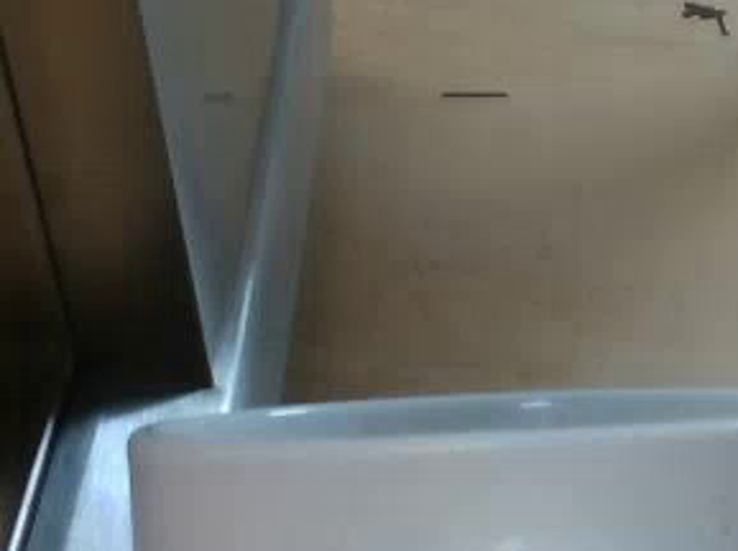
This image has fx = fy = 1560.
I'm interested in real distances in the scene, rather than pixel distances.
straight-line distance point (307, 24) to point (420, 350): 78 millimeters
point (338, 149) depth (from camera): 391 millimeters
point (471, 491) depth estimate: 130 millimeters
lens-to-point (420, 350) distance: 332 millimeters
